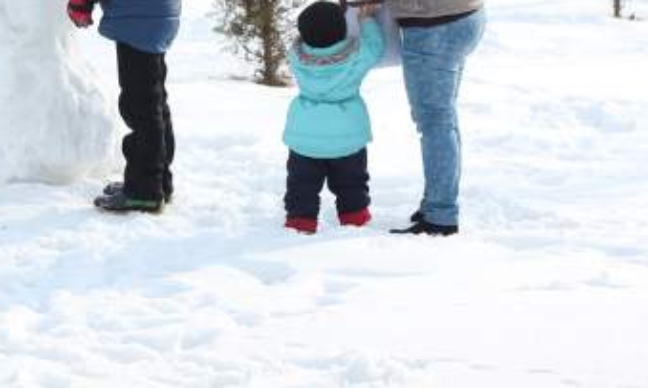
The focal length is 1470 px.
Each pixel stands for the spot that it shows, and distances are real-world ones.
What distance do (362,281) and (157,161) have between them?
4.03 ft

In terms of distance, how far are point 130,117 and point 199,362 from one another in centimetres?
180

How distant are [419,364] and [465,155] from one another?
3826 mm

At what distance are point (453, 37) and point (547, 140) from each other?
312 cm

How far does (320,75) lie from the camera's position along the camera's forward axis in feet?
19.6

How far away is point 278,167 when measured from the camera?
292 inches

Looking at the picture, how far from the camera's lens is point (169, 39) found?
608 cm

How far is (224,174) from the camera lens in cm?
724

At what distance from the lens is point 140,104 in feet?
20.1

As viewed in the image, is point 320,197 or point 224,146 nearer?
point 320,197

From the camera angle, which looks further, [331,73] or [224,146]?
[224,146]

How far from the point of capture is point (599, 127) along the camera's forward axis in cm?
934

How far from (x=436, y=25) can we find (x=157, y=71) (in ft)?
3.91

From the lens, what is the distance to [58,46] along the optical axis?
639 cm

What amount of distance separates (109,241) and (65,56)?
1.03 m

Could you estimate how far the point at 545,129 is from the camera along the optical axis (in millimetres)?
9176

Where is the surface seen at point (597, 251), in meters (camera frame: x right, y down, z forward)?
(1.11, 0.23, 6.12)

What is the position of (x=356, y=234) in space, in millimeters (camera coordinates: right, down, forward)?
(131, 163, 6054)

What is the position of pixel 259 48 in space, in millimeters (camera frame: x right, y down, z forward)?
(-482, -1081, 10908)

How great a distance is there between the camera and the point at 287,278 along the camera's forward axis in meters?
5.53
